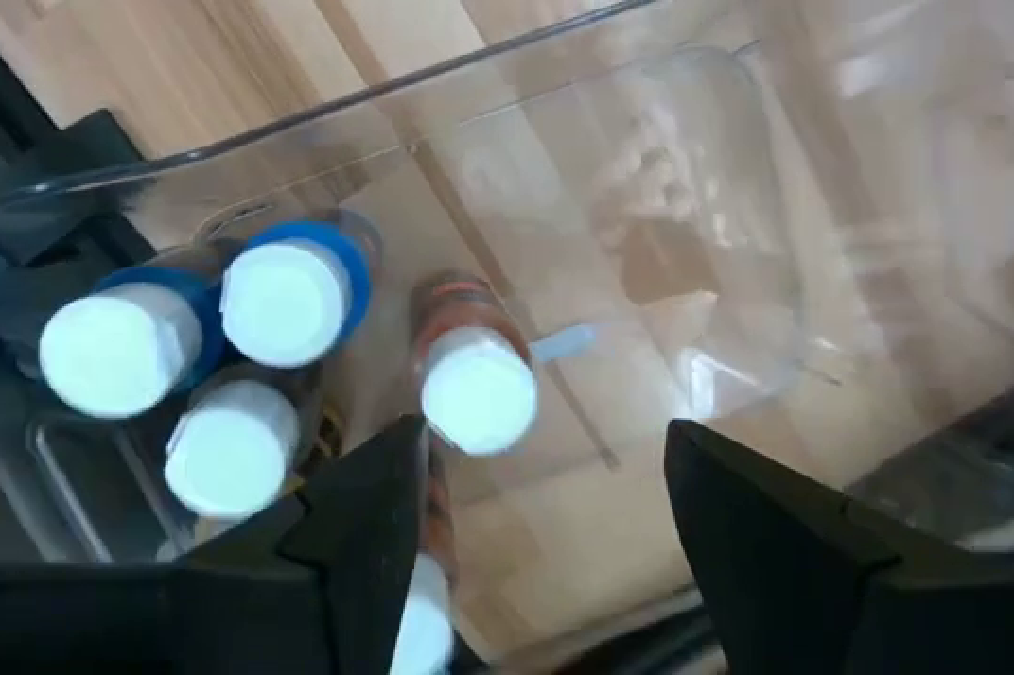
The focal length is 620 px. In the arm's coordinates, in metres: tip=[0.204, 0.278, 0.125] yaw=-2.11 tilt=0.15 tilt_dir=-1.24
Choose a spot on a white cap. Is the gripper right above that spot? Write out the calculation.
White cap: pixel (122, 335)
Where the gripper would land: (521, 382)
Offset right in the image ≈ -0.085 m
Offset up in the image ≈ 0.014 m
Image right, in the arm's axes = (cos(yaw), sin(yaw)) = (cos(-2.11), sin(-2.11)) = (-0.513, -0.858)
Image up, in the arm's axes = (-sin(yaw), cos(yaw)) = (0.858, -0.513)
Move = offset right × image right + offset up × image up = -0.085 × (-0.513, -0.858) + 0.014 × (0.858, -0.513) = (0.056, 0.066) m
Goal = tip + move = (0.204, 0.278) + (0.056, 0.066) = (0.260, 0.344) m
Length of the move = √(0.056² + 0.066²) = 0.087 m
Lined up (within 0.02 m)? 0.087 ≥ 0.02, so no
